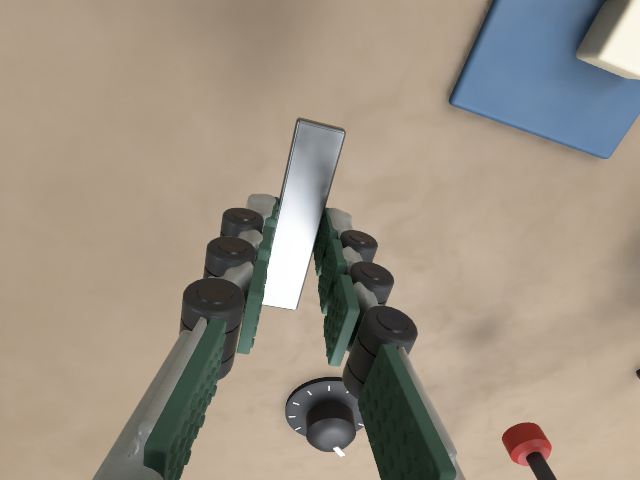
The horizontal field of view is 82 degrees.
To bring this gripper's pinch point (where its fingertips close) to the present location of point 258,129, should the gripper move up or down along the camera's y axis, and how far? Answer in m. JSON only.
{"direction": "up", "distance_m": 0.088}

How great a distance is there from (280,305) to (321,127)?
0.284 feet

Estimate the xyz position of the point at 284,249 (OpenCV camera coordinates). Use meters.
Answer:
(-0.016, 0.004, 0.165)

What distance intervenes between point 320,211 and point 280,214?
0.017 metres

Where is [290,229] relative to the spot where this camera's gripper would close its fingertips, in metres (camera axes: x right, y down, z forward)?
(-0.003, -0.006, 0.012)

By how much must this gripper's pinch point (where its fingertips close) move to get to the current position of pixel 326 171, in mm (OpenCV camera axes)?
(12, -30, 0)

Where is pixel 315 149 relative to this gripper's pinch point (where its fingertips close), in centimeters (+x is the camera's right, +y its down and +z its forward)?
(0.8, -3.7, -0.4)

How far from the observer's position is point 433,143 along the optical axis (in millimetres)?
300

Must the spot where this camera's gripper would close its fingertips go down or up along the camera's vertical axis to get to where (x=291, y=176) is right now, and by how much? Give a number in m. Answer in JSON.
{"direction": "up", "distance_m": 0.028}

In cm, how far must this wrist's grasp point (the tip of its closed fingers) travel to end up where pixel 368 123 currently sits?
17.5

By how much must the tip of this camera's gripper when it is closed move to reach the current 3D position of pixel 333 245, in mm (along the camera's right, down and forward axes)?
(14, 0, -18)

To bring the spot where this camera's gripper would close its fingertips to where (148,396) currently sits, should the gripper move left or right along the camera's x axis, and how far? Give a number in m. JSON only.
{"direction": "left", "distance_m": 0.023}

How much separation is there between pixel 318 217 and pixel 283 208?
16 millimetres

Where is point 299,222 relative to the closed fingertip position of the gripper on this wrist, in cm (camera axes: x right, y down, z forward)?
(0.1, -0.9, 1.0)

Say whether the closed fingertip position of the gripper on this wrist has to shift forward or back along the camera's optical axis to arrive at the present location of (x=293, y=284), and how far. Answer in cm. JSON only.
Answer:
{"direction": "forward", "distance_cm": 2.5}

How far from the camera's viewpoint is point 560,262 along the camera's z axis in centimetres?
36.2

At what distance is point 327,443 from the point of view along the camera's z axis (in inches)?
15.93

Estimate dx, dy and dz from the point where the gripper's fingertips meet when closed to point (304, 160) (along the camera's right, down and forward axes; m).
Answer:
(0.003, -0.033, -0.002)

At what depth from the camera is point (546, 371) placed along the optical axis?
1.420 ft

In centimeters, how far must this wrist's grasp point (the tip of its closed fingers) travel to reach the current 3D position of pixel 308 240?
1.5
